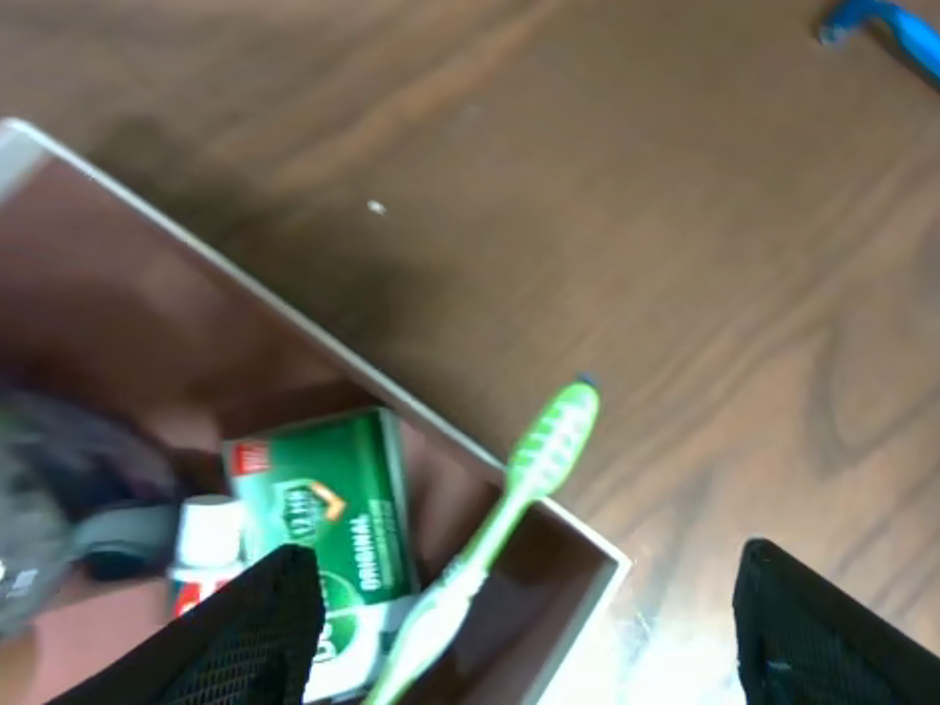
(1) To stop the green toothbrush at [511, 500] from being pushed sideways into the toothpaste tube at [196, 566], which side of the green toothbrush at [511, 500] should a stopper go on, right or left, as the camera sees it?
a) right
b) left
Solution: b) left
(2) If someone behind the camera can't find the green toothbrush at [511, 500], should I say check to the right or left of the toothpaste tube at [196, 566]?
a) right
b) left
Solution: a) right
